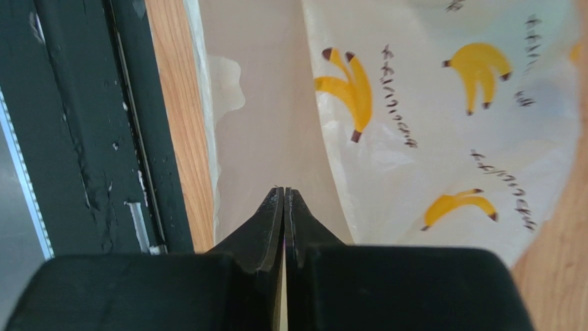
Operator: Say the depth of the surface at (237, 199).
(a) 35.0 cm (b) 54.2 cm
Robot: a
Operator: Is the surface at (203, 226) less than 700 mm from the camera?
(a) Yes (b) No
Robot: a
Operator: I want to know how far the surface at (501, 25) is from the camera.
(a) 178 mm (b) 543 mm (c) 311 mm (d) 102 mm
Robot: c
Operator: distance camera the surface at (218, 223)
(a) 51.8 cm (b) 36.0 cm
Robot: b
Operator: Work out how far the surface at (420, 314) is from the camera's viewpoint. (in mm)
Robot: 31 mm.
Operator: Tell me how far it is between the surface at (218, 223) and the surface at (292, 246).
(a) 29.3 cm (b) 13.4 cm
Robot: a
